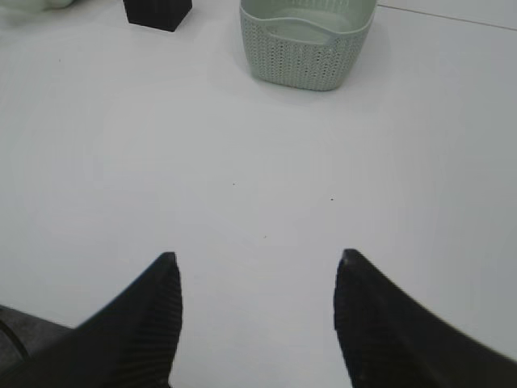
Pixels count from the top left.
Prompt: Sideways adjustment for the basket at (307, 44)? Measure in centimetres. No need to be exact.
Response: Right 6 centimetres

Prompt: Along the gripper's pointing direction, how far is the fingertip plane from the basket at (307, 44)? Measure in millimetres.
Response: About 352 millimetres

